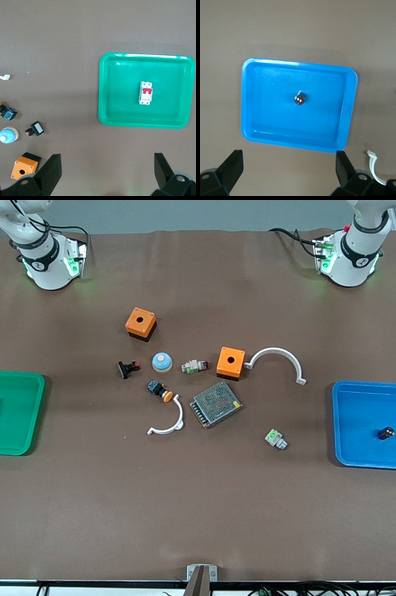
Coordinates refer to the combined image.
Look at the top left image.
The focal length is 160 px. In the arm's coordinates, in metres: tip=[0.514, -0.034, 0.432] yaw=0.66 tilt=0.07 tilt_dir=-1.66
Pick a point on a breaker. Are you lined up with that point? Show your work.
Breaker: pixel (146, 92)
Where the gripper would land: (119, 95)
Error right in the picture ≈ 0.091 m
Error up in the picture ≈ 0.016 m
Picture right, in the arm's axes = (cos(yaw), sin(yaw)) = (cos(0.66), sin(0.66)) = (0.790, 0.613)
Picture up, in the arm's axes = (-sin(yaw), cos(yaw)) = (-0.613, 0.790)
Move = error right · picture right + error up · picture up = 0.091 · (0.790, 0.613) + 0.016 · (-0.613, 0.790) = (0.062, 0.068) m
New position = tip + move = (0.514, -0.034) + (0.062, 0.068) = (0.576, 0.034) m
Length of the move = √(0.062² + 0.068²) = 0.092 m
Lined up (within 0.02 m)? 0.092 ≥ 0.02, so no
